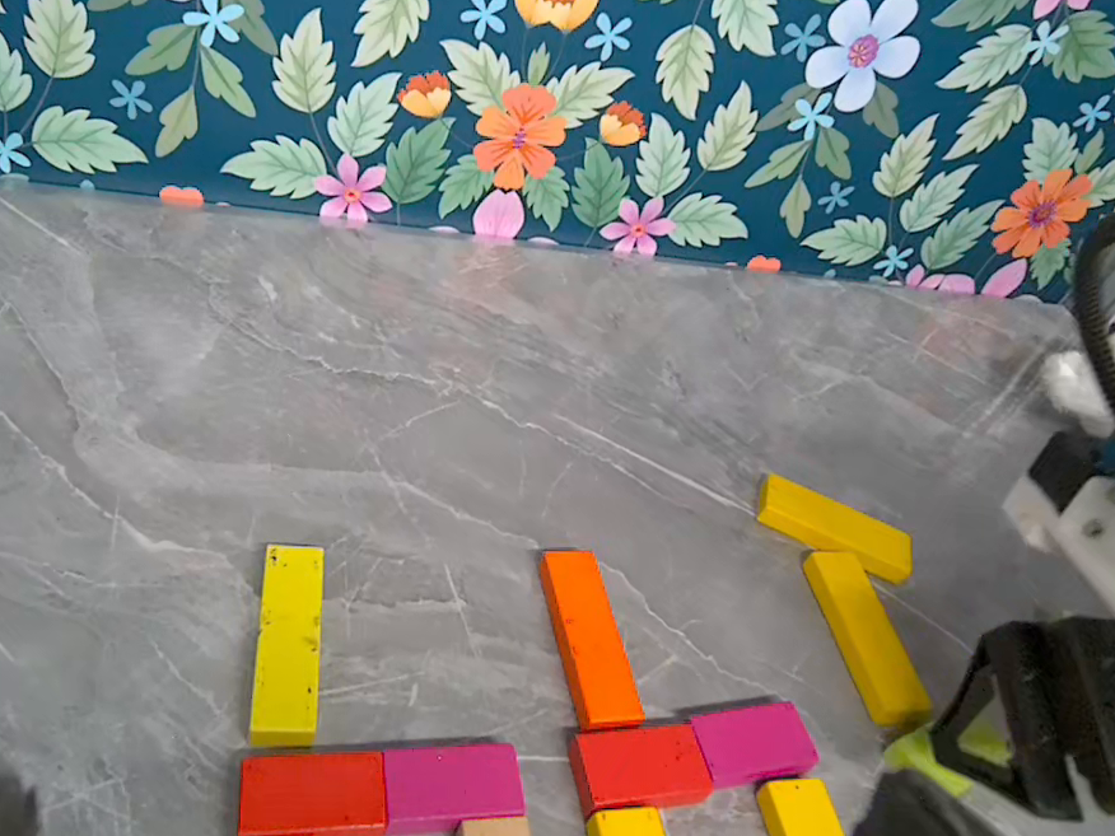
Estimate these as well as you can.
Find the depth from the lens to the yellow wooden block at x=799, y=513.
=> 531 millimeters
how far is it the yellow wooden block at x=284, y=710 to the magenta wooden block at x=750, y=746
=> 222 millimeters
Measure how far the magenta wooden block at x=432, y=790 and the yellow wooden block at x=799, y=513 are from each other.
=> 287 millimeters
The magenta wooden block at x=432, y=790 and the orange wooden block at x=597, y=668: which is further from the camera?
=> the orange wooden block
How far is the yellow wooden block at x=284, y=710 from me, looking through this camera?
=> 376 millimeters
